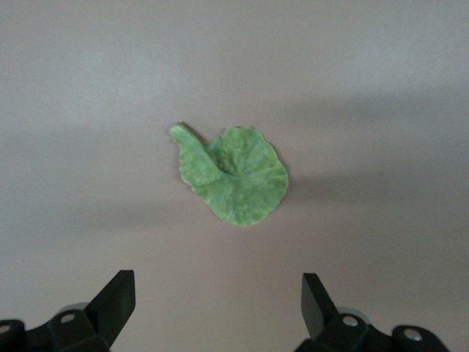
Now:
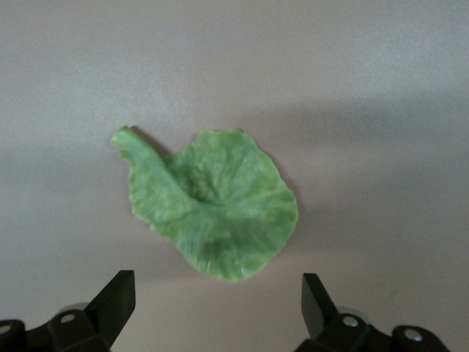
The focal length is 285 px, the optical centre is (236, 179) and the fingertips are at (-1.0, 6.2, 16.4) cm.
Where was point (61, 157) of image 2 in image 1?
[133, 141]
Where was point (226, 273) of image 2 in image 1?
[239, 221]
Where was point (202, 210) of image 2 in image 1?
[226, 179]
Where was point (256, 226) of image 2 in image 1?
[260, 190]
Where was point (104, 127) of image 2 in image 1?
[163, 122]
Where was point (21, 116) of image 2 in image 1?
[106, 112]
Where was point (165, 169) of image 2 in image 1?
[204, 150]
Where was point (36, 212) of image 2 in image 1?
[113, 177]
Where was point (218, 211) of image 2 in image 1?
[236, 180]
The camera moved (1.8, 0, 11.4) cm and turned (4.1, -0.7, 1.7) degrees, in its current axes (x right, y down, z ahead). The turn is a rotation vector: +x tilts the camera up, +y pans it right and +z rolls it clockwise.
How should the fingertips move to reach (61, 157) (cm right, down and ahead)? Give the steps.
Match in image 1: (133, 141)
Lens distortion: small
Without the rotation = (133, 141) rotated by (-4.1, 0.7, -1.7) degrees = (137, 165)
Shift in x = 137 - 61 = 76 px
Pixels from centre = 137 - 236 = -99 px
Depth = (focal length · move right - pixels from centre · move ahead) / shift = (285 · 1.8 - (-99) · 11.4) / 76 = (513 - (-1128.6)) / 76 = 1641.6 / 76 = 21.6 cm
Right of the camera ≈ -13.5 cm
Down from the camera ≈ -1.7 cm
From the fingertips = (right, down, depth) - fingertips = (-13.5, -1.7, 21.6) - (-1.0, 6.2, 16.4) = (-12.5, -7.9, 5.2) cm
If I closed now, would that point be between the fingertips? no
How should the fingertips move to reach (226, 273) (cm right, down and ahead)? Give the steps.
Match in image 1: (239, 221)
Lens distortion: small
Without the rotation = (239, 221) rotated by (-4.1, 0.7, -1.7) degrees = (244, 242)
Shift in y = 242 - 273 = -31 px
Pixels from centre = 242 - 179 = 63 px
Depth = (focal length · move down - pixels from centre · move ahead) / shift = (285 · 0 - 63 · 11.4) / (-31) = (0 - 718.2) / (-31) = -718.2 / (-31) = 23.2 cm
Right of the camera = (x - centre x) · depth / focal length = (226 - 236) · 23.2 / 285 = -0.8 cm
Down from the camera = (y - centre y) · depth / focal length = (273 - 179) · 23.2 / 285 = 7.7 cm
From the fingertips = (right, down, depth) - fingertips = (-0.8, 7.7, 23.2) - (-1.0, 6.2, 16.4) = (0.2, 1.5, 6.8) cm
If I closed now, would that point be between the fingertips? no
